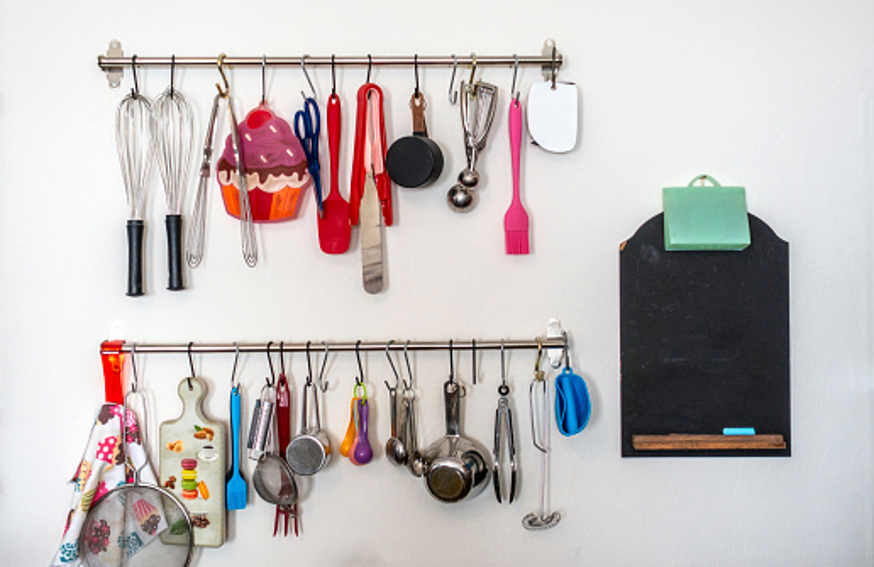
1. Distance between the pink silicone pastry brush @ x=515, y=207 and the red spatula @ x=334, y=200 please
Measured point to point, the pink silicone pastry brush @ x=515, y=207 and the red spatula @ x=334, y=200 are 233 mm apart.
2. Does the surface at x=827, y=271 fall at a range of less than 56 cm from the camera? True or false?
False
